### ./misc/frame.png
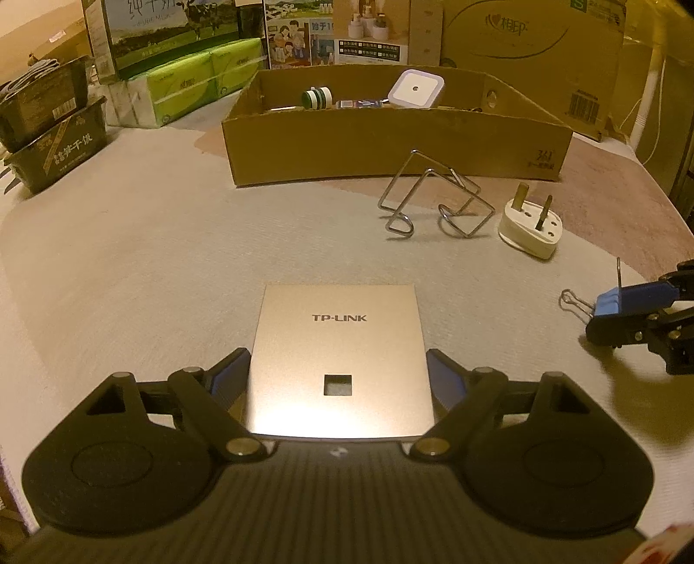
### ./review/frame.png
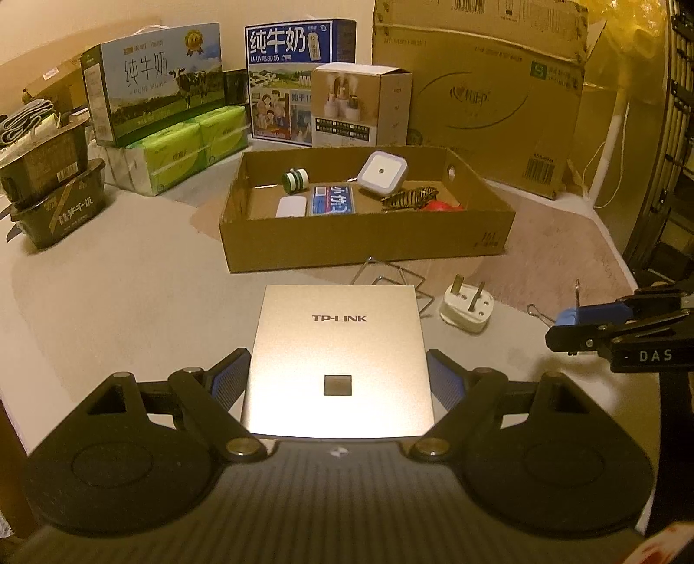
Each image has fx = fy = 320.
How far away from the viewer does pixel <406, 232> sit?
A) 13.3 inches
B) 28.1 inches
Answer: A
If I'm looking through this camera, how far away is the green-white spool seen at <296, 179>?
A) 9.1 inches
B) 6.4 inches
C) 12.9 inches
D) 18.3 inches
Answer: D
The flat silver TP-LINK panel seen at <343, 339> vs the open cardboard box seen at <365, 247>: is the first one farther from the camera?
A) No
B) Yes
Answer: A
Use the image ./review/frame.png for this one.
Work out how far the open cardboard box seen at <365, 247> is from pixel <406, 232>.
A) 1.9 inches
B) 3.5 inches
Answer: A
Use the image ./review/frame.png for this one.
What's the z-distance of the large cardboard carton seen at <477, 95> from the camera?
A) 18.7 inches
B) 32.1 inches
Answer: A
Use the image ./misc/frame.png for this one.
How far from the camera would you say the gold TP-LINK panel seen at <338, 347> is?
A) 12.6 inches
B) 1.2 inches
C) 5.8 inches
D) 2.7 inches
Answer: C
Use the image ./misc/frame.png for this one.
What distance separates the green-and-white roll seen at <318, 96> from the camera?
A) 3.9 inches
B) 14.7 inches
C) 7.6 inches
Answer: B
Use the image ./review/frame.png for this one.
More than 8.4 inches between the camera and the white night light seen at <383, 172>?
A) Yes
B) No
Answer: A
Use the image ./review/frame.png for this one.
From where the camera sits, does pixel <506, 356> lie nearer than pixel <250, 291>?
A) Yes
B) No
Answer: A
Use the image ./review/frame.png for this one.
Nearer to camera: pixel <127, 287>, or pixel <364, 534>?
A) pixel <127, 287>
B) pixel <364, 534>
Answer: B
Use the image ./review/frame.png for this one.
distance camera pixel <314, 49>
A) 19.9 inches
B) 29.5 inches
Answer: A
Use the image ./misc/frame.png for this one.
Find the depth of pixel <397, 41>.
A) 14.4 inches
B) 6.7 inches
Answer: A
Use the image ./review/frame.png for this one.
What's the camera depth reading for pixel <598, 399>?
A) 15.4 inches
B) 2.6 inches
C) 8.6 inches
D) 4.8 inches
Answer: C
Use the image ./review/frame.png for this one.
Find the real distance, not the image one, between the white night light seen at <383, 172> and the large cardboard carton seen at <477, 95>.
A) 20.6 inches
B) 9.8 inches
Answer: B
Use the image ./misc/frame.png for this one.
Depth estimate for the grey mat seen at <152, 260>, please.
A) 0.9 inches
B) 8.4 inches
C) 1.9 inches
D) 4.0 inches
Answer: B
